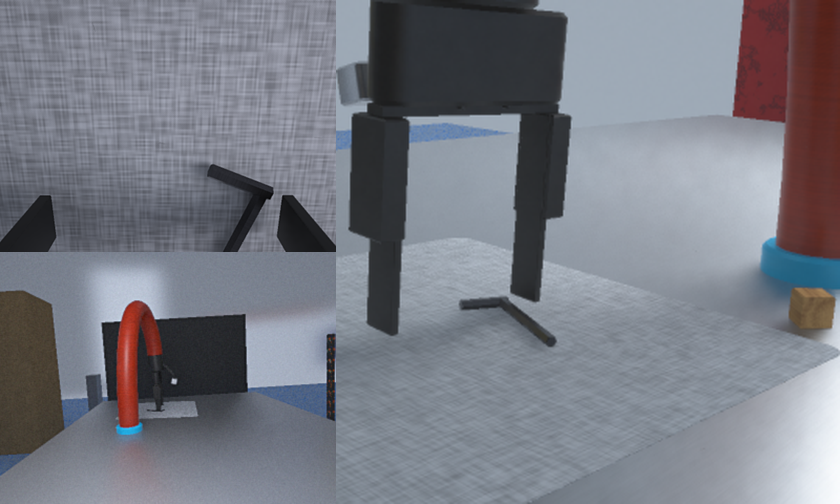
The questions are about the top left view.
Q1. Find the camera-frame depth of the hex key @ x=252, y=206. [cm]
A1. That's 13 cm.

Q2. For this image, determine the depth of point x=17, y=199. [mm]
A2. About 135 mm from the camera.

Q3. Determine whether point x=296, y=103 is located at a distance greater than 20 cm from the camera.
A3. no

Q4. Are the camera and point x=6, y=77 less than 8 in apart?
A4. yes

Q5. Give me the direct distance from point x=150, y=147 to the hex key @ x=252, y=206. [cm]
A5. ~6 cm

